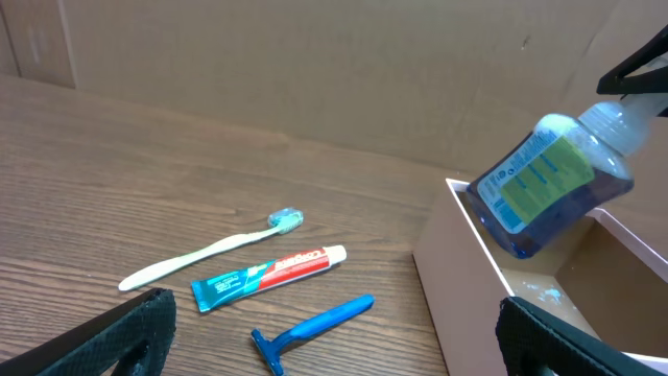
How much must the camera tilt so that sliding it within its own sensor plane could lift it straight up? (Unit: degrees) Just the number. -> 30
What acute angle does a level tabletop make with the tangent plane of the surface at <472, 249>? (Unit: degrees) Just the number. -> 89
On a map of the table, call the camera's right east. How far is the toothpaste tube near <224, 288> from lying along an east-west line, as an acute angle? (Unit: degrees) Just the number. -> 28
